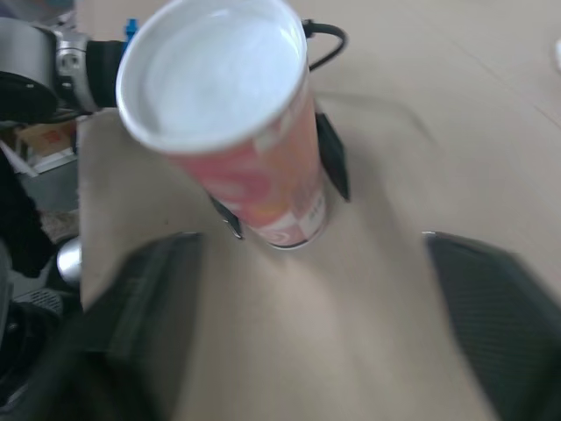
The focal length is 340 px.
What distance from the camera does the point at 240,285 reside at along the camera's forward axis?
23.6 centimetres

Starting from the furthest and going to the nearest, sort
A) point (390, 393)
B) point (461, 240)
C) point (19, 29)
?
point (19, 29)
point (390, 393)
point (461, 240)

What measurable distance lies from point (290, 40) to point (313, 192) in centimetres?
8.2

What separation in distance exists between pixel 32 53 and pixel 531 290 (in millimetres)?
339

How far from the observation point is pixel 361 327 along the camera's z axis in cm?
21.1

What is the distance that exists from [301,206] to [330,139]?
0.067 metres

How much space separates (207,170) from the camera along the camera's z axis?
0.419 ft

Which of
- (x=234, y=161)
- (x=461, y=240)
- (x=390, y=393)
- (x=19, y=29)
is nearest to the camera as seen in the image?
(x=461, y=240)

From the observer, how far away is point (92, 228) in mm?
284

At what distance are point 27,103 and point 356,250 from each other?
28.7cm

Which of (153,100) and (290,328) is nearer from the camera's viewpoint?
(153,100)

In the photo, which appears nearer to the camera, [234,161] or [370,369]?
[234,161]

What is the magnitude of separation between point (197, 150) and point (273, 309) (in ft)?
0.458

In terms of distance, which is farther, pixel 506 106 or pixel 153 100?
pixel 506 106

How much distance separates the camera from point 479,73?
32.6 centimetres

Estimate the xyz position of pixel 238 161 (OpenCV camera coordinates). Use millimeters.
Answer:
(-16, -18, 125)

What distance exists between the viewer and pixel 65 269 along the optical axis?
41.9 centimetres

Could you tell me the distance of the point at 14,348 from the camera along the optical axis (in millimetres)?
328

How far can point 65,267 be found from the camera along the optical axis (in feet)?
1.378

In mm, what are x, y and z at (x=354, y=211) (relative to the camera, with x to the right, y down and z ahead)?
(54, 0, 256)

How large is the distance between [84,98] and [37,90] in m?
0.033

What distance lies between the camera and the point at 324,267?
9.32 inches

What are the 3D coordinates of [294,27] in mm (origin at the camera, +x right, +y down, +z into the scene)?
(5, -65, 121)
